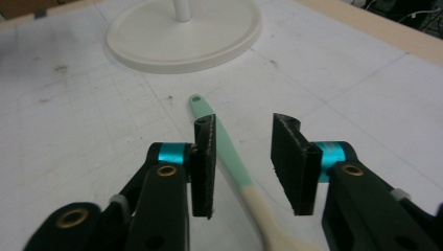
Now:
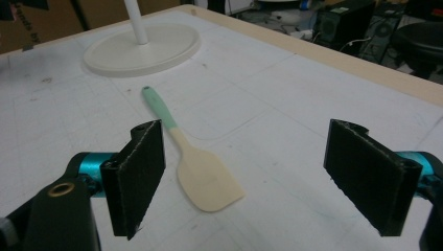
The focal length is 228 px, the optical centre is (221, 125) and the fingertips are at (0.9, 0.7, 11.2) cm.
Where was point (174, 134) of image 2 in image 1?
[249, 197]
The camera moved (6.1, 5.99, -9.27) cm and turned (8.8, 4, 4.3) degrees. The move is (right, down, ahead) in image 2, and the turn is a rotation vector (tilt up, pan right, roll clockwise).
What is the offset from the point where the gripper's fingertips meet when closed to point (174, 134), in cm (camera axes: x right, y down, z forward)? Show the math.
Match in image 1: (249, 197)
Lens distortion: small
With the camera's turn undone = (249, 197) rotated by (-8.8, -4, -4.3) degrees = (241, 235)
Shift in y = 235 − 134 = 101 px
Pixels from centre = 235 − 125 = 110 px
Depth = (focal length × move down − pixels from centre × move ahead) / shift = (228 × 5.99 − 110 × (-9.27)) / 101 = (1365.72 − (-1019.7)) / 101 = 2385.42 / 101 = 23.6 cm
Right of the camera = (x − centre x) × depth / focal length = (174 − 221) × 23.6 / 228 = -4.9 cm
Down from the camera = (y − centre y) × depth / focal length = (134 − 125) × 23.6 / 228 = 0.9 cm
From the fingertips = (right, down, depth) − fingertips = (-4.9, 0.9, 23.6) − (0.9, 0.7, 11.2) = (-5.8, 0.2, 12.4) cm
Between the fingers? no
